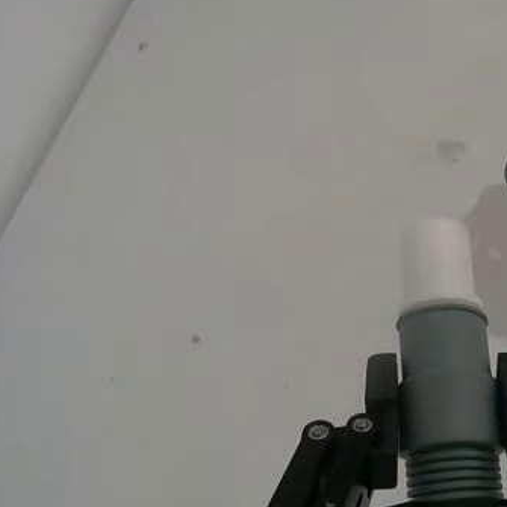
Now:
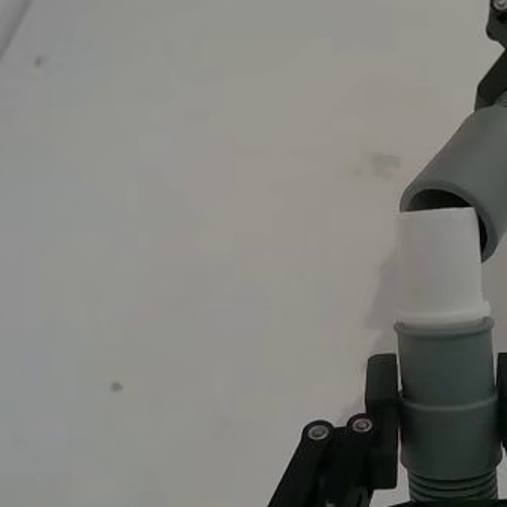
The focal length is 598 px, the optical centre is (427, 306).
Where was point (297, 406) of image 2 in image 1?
[355, 368]
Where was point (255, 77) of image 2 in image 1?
[333, 65]
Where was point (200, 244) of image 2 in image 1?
[276, 217]
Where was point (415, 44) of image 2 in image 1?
[485, 38]
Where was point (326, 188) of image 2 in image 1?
[393, 170]
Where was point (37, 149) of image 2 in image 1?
[136, 125]
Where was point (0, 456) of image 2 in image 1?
[95, 393]
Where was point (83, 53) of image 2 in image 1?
[181, 39]
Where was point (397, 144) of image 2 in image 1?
[462, 132]
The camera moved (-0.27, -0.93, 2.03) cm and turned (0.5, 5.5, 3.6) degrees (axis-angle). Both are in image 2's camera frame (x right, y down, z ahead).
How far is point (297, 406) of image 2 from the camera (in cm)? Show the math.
In image 1: (355, 368)
Lens distortion: small
Without the rotation = (355, 368) rotated by (-0.5, -5.5, -3.6) degrees = (300, 381)
Disparity in y = 381 - 406 = -25 px
Pixels from centre = 381 - 306 = 75 px
Depth = (focal length * move down - pixels from centre * move ahead) / disparity = (598 * (-0.93) - 75 * 2.03) / (-25) = (-556.14 - 152.25) / (-25) = -708.39 / (-25) = 28.3 cm
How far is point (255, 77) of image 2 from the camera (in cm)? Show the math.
In image 1: (333, 65)
Lens distortion: small
Without the rotation = (333, 65) rotated by (-0.5, -5.5, -3.6) degrees = (258, 74)
Disparity in x = 258 - 255 = 3 px, too small to triangulate
Estimated depth ≈ 37.6 cm
